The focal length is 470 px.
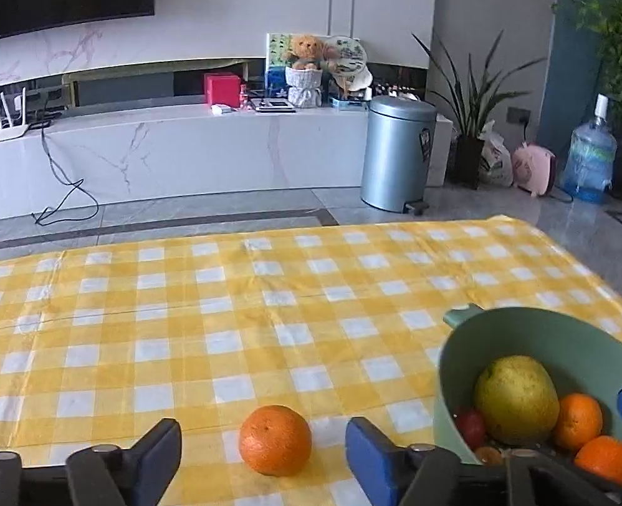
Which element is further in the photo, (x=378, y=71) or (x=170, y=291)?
(x=378, y=71)

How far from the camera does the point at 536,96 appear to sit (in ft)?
7.494

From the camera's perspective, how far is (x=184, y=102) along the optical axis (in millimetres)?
1791

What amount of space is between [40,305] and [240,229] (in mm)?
1100

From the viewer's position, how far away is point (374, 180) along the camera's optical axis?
1.727m

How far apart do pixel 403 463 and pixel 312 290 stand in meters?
0.379

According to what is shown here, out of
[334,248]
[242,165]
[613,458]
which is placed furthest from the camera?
[242,165]

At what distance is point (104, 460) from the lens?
0.088 meters

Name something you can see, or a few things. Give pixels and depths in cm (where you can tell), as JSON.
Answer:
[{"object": "green bowl", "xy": [479, 337], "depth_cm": 32.1}, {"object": "lone orange", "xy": [275, 440], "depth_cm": 26.7}, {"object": "large yellow-green pear", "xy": [516, 399], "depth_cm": 28.9}, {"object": "small red fruit", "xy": [471, 426]}]

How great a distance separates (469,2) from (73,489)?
2.406 m

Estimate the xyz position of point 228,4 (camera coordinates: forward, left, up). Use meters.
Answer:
(1.655, 0.299, 1.005)

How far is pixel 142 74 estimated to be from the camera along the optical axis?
1713 mm

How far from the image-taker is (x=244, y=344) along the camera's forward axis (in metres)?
0.396

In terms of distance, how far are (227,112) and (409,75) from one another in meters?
0.903

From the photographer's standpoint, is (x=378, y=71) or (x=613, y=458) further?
(x=378, y=71)

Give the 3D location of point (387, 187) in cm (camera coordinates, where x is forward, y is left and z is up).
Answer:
(170.7, -28.4, 24.6)

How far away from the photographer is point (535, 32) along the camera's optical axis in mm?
2082

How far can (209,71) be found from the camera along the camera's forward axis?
179.5 cm
